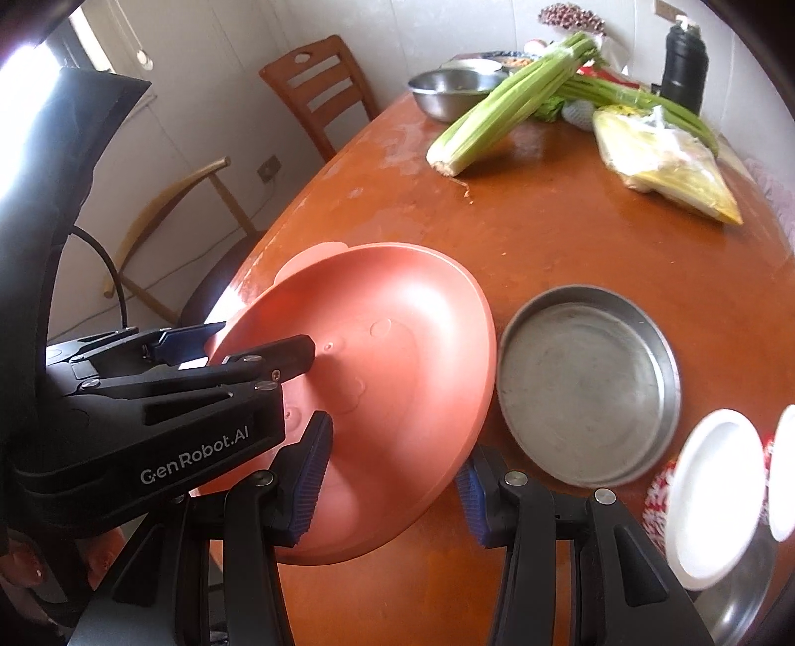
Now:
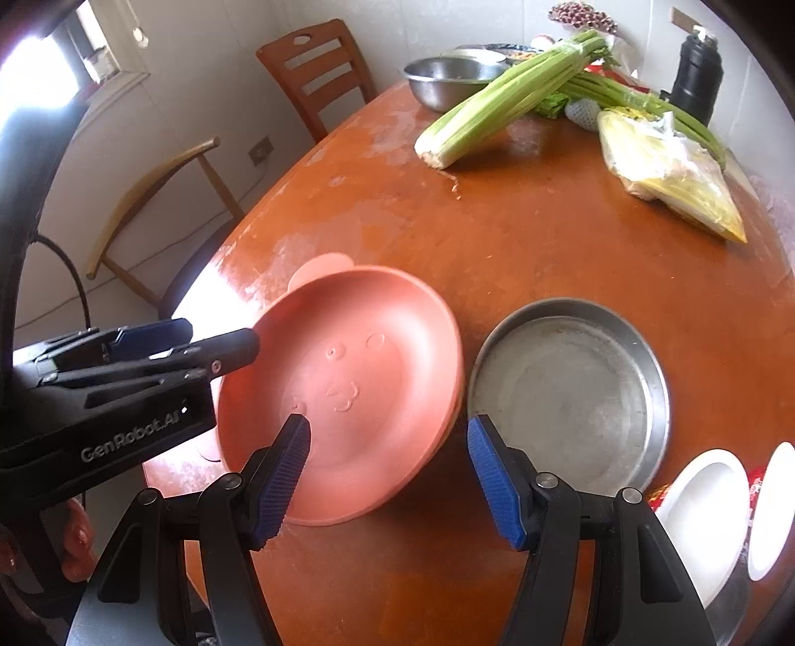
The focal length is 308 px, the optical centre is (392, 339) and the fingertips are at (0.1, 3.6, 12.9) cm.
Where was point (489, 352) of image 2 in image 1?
[511, 337]
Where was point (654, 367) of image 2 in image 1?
[662, 343]
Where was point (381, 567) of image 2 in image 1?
[422, 547]
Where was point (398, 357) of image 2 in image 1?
[413, 341]
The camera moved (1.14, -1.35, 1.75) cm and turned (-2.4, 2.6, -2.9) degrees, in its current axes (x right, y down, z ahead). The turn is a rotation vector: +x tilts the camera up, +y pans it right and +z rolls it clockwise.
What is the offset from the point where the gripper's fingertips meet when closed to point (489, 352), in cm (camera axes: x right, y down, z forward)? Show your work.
Match in image 1: (511, 337)
Lens distortion: small
Without the rotation = (511, 337) rotated by (2.4, -2.6, 2.9) degrees = (496, 330)
Parallax in y = 330 − 352 = -22 px
Pixels from centre = 330 − 339 = -9 px
Depth = (focal length × move down − pixels from centre × move ahead) ÷ parallax = (308 × (-1.35) − (-9) × 1.75) ÷ (-22) = (-415.8 − (-15.75)) ÷ (-22) = -400.05 ÷ (-22) = 18.2 cm
Right of the camera ≈ 5.9 cm
Down from the camera ≈ 0.7 cm
Offset = (right, down, depth) − fingertips = (5.9, 0.7, 18.2) − (0.1, 3.6, 12.9) = (5.8, -2.9, 5.3) cm
Would the fingertips close on that exact spot? no
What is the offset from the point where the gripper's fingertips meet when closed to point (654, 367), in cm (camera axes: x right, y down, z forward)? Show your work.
Match in image 1: (662, 343)
Lens distortion: too large to triangulate
Depth ≈ 14.4 cm
Right of the camera ≈ 17.0 cm
Down from the camera ≈ 1.8 cm
Offset = (right, down, depth) − fingertips = (17.0, 1.8, 14.4) − (0.1, 3.6, 12.9) = (16.9, -1.8, 1.5) cm
Would the fingertips close on that exact spot? no
